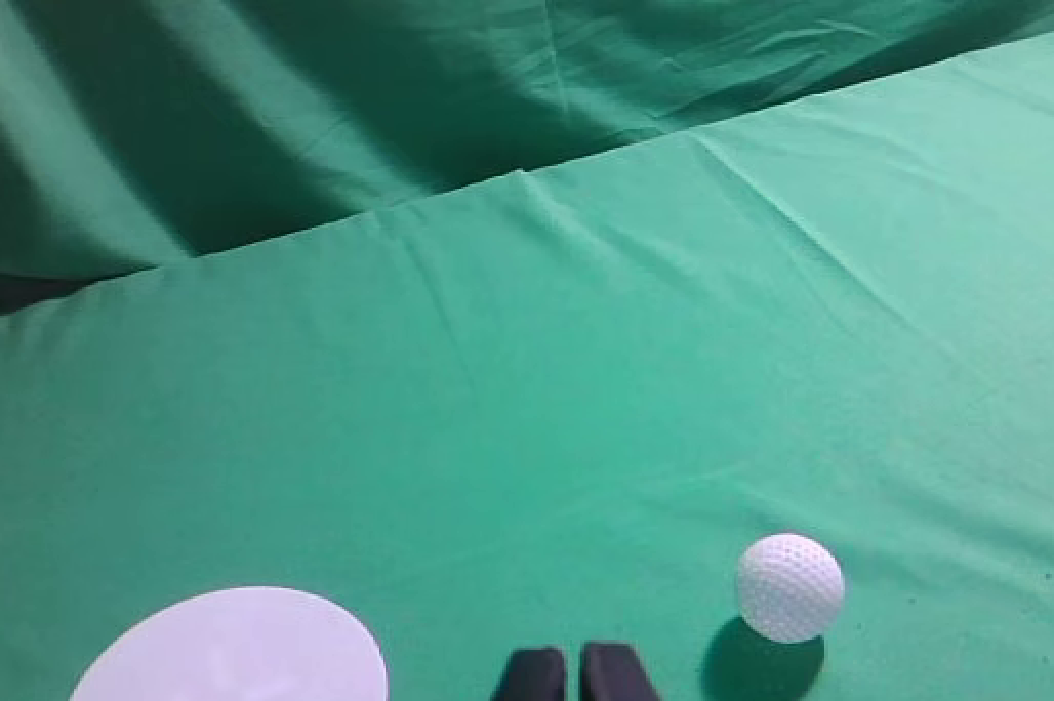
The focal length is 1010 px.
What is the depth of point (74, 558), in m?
0.48
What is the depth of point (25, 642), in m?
0.44
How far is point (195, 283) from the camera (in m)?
0.69
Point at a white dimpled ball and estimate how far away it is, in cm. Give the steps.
Pixel: (788, 579)
Edge pixels: (790, 533), (790, 642)
Span in pixels = 642 - 533 = 109 px
Physical span ~ 4.0 cm
Depth = focal length * physical span / span in pixels = 1010 * 4.0 / 109 = 37.1 cm
